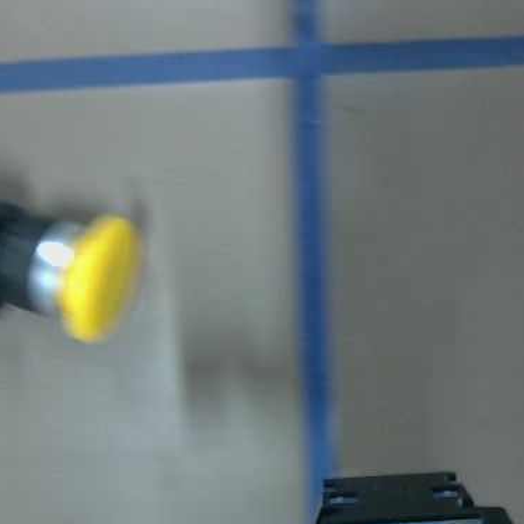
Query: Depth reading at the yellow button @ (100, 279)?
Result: I'd say 18.9 cm.
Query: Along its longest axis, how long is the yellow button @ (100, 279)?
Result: 3.7 cm.
